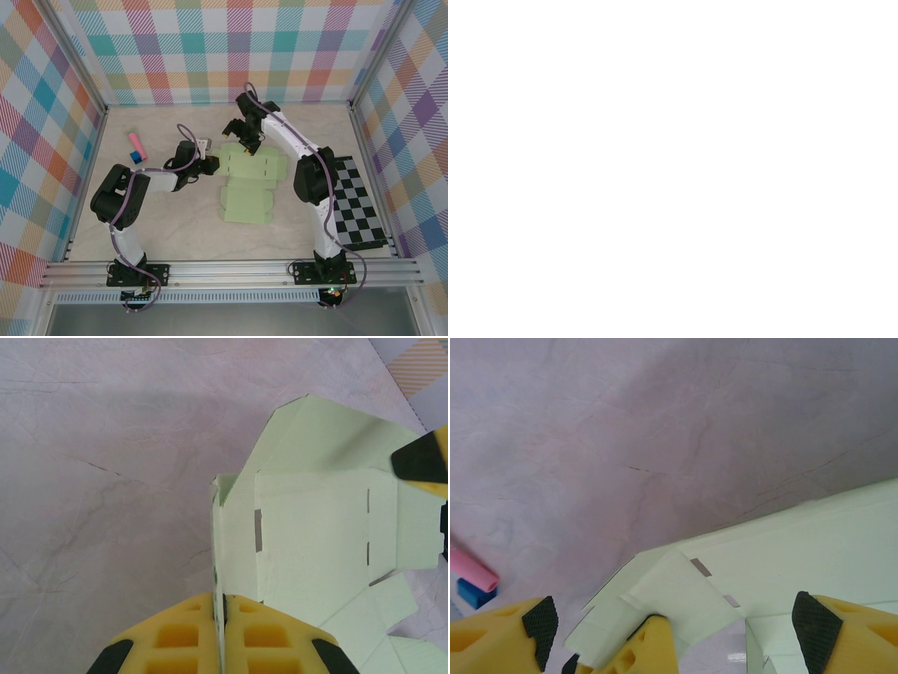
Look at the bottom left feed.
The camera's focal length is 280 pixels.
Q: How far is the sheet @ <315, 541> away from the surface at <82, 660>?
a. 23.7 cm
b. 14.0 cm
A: b. 14.0 cm
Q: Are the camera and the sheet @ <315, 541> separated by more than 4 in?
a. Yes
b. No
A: a. Yes
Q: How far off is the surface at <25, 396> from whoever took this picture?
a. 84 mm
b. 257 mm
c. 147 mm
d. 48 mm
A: c. 147 mm
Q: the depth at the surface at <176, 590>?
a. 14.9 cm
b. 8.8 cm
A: a. 14.9 cm
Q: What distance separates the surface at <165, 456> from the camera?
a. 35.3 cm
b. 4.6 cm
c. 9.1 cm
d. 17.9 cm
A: d. 17.9 cm
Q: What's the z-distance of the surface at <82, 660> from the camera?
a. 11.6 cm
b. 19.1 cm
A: a. 11.6 cm
